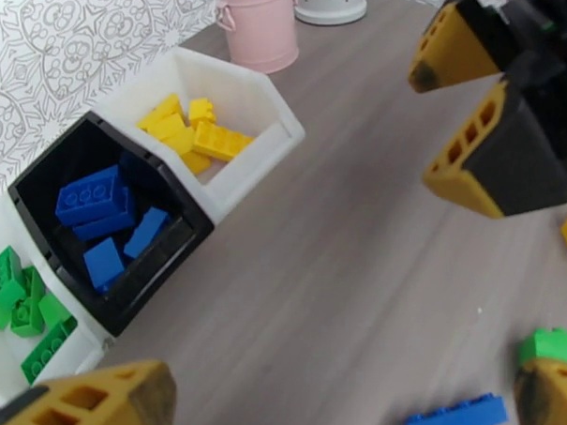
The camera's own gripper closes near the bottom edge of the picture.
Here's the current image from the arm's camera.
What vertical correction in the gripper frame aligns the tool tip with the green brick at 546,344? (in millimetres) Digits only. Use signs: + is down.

107

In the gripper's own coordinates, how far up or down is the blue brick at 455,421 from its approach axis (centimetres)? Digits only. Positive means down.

13

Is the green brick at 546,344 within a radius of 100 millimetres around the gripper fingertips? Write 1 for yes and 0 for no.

0

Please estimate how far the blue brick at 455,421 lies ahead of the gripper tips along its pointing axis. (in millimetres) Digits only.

58

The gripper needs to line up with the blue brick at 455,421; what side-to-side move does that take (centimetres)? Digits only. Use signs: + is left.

-7

